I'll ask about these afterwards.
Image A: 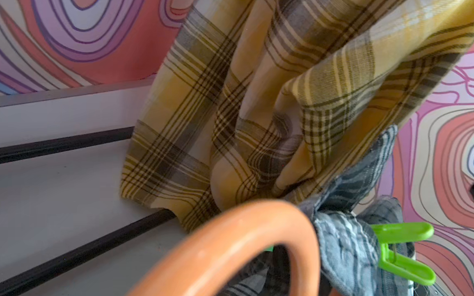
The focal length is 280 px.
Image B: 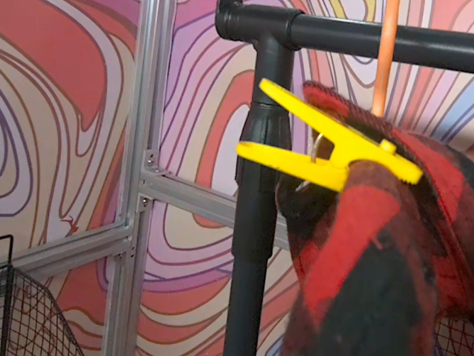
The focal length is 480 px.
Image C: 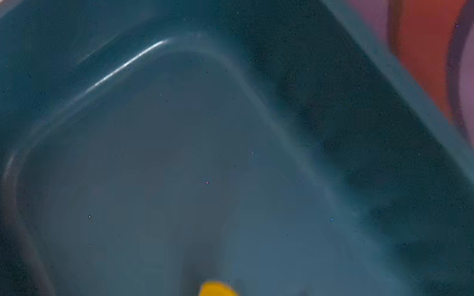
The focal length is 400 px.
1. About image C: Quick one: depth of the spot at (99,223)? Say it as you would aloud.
Eighteen centimetres
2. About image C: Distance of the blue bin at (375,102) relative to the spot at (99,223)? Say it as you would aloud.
Twelve centimetres
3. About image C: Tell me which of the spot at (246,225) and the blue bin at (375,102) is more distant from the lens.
The spot at (246,225)
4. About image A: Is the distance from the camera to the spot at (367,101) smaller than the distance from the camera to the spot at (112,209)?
Yep
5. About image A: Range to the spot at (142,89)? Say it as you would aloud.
Sixty-three centimetres
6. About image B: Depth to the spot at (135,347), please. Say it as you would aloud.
Eighty-seven centimetres
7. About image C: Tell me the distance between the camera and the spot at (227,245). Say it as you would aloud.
Eighteen centimetres
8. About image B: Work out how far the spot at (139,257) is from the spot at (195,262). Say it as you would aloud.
Ten centimetres
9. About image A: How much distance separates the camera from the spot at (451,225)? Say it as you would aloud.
Sixty-four centimetres
